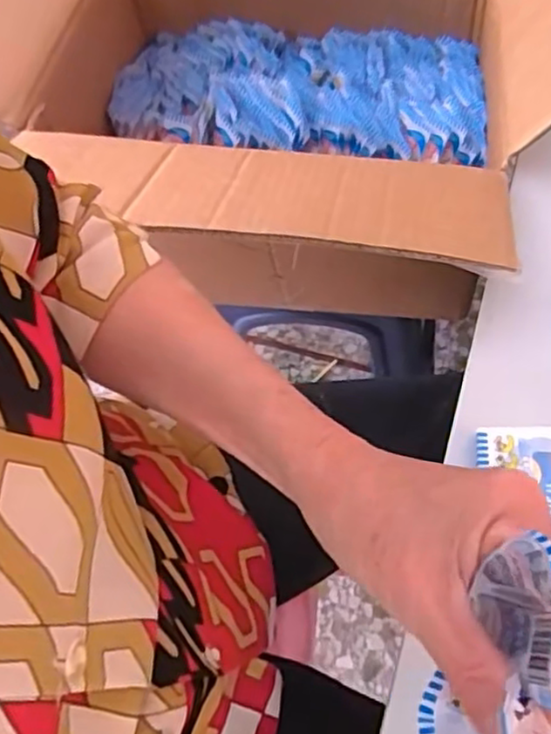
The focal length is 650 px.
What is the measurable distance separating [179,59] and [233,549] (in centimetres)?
52.5

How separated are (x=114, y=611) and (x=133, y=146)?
35.1cm

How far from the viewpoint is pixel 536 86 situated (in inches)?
17.18

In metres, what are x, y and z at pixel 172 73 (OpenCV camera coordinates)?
(-0.107, -0.325, 0.704)

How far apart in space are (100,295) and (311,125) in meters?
0.37

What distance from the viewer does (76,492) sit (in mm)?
274

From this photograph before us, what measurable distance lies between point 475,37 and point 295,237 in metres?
0.41

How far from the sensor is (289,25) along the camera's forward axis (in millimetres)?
695

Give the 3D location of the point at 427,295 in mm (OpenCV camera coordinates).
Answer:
(164, -79, 660)

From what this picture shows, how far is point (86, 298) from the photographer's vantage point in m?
0.33

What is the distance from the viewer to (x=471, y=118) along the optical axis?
0.60 metres

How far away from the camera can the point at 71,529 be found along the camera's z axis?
0.27 meters

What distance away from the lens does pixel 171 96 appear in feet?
2.26

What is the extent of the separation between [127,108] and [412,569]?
597mm

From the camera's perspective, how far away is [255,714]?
472mm

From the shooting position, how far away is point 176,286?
336 mm

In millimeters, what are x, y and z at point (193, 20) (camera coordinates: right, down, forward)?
(-88, -398, 722)
